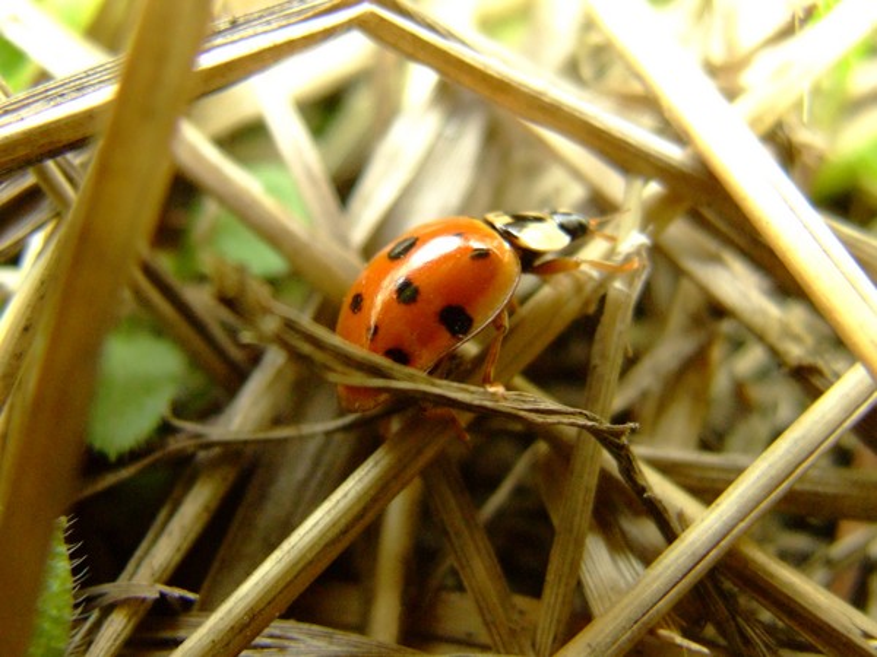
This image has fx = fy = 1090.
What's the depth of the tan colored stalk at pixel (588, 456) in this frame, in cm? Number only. 2.7
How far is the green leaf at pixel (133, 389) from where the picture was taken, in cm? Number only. 3.0
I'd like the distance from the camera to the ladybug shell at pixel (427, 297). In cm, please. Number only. 2.9
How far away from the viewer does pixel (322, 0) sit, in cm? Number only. 2.8
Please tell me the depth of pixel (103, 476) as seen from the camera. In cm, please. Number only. 2.9
